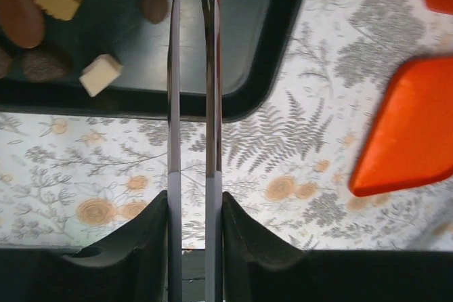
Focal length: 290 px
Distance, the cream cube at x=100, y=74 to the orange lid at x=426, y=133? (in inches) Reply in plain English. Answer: Between the cream cube and the orange lid, the distance is 15 inches.
